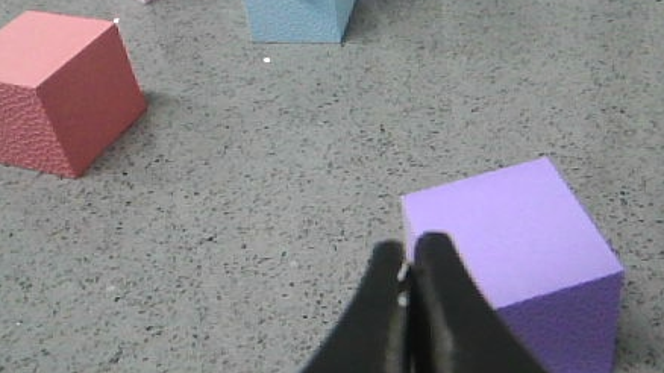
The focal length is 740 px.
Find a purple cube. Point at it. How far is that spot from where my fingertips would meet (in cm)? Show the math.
Where the fingertips would meet: pixel (425, 294), depth ≈ 11.7 cm
Purple cube: pixel (537, 258), depth ≈ 25.3 cm
Forward = object depth - fingertip depth = 25.3 - 11.7 = 13.6 cm
Right of the fingertips ≈ 4.1 cm
Down from the fingertips ≈ 2.5 cm
Straight-line distance = √(forward² + right² + down²) = √(13.6² + 4.1² + 2.5²) = 14.4 cm
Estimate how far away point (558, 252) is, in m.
0.254
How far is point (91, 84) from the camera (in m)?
0.394
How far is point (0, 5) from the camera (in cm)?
55.8
